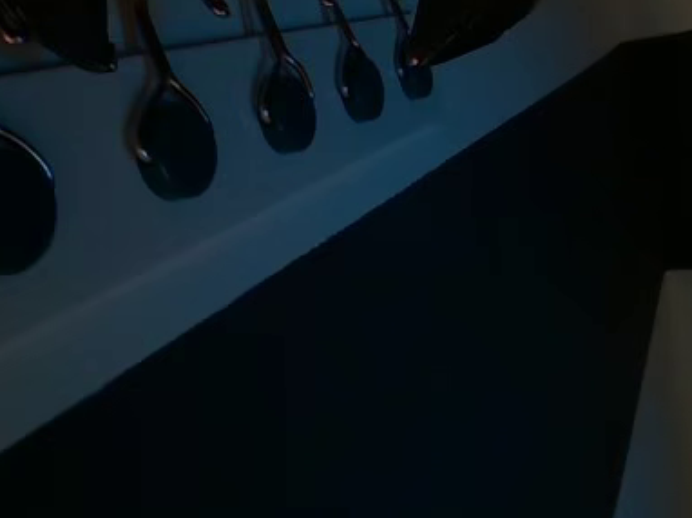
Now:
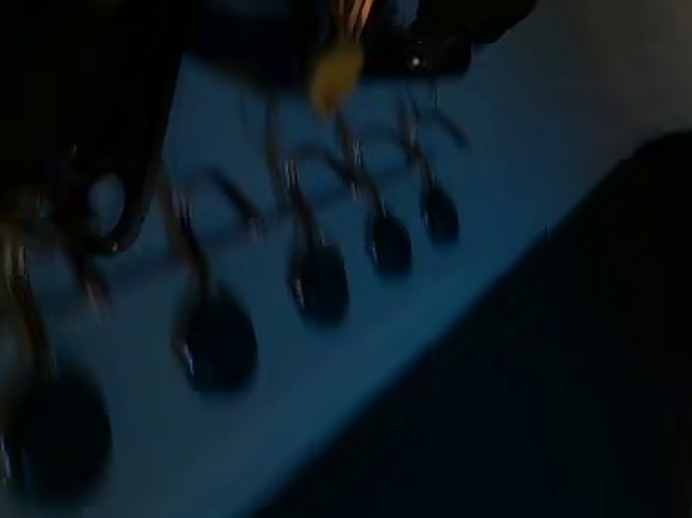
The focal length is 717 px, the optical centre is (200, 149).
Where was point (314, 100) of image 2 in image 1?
out of view
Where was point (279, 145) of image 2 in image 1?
out of view
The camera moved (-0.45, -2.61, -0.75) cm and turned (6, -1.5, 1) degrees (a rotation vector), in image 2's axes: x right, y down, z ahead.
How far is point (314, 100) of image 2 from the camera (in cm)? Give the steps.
Same point in image 1: out of view, so can't triangulate
Depth ≈ 16.6 cm
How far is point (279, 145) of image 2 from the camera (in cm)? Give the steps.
Same point in image 1: out of view, so can't triangulate
Depth ≈ 18.1 cm
